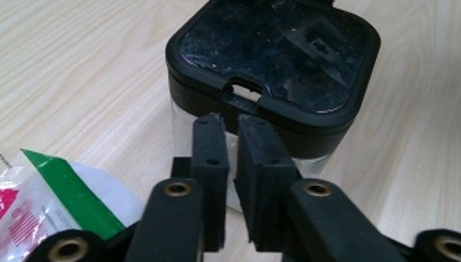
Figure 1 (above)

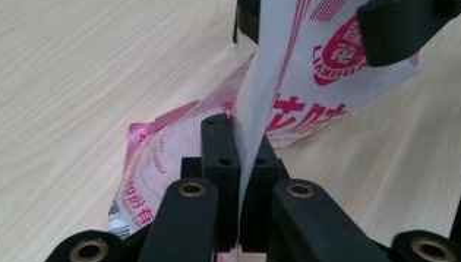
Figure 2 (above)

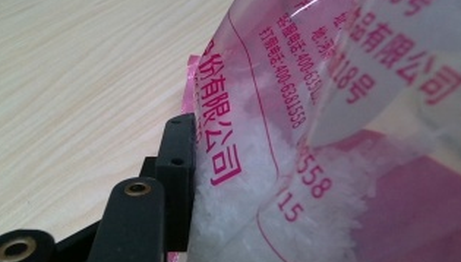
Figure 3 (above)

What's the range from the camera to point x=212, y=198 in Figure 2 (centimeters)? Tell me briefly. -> Somewhere near 7.2 cm.
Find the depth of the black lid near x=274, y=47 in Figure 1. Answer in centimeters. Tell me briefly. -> Around 12.5 cm.
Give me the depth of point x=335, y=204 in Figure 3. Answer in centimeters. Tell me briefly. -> 6.2 cm.
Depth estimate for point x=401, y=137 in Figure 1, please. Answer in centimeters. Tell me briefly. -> I'd estimate 22.2 cm.
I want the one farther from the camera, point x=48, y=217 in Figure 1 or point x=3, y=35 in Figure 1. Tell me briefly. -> Point x=3, y=35 in Figure 1 is the more distant one.
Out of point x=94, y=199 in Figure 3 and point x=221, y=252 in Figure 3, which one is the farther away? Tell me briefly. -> Point x=94, y=199 in Figure 3 is the more distant one.
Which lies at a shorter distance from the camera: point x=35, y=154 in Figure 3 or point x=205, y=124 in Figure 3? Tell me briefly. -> Point x=205, y=124 in Figure 3 is nearer the lens.
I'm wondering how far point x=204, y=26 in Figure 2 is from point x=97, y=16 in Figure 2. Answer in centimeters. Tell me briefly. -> About 12.0 cm apart.
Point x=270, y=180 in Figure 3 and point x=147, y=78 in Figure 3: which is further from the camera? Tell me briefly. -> It would be point x=147, y=78 in Figure 3.
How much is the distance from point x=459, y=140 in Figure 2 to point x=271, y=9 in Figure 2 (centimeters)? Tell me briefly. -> Roughly 23.5 cm.
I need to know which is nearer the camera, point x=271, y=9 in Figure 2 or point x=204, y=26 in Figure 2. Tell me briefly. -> Point x=271, y=9 in Figure 2 is closer to the camera.
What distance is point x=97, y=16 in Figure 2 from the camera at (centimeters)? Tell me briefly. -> Point x=97, y=16 in Figure 2 sits about 34.1 cm away.
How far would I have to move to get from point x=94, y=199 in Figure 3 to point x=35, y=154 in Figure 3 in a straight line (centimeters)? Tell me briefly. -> roughly 5.4 cm
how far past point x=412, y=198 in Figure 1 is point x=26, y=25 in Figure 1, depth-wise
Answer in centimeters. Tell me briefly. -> My estimate is 6.6 cm.
